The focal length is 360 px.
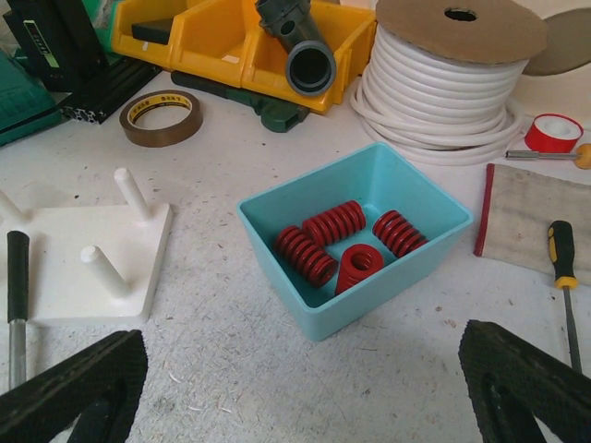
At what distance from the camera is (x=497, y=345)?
0.252 ft

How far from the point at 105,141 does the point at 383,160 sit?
337 mm

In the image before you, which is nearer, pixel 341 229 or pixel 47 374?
pixel 47 374

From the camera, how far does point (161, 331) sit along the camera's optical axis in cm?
28.0

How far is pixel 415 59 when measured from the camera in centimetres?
34.5

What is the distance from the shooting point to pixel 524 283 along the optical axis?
0.302 metres

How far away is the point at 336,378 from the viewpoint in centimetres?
25.6

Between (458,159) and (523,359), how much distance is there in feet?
1.191

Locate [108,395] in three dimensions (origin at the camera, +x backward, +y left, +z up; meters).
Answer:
(-0.083, 0.043, -0.041)

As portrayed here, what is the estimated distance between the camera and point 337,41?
0.517 metres

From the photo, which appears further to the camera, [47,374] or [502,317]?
[502,317]

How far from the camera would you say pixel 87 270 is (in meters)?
0.306

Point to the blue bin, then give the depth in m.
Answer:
(388, 286), 0.258 m

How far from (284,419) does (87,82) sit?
501 millimetres

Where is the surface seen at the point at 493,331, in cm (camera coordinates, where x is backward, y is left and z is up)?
(-8.2, -4.6, -2.6)

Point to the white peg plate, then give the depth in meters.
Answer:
(55, 277), 0.302 meters

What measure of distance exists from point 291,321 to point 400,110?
0.255 m

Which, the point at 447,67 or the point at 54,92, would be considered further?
the point at 54,92

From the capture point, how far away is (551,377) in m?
0.062
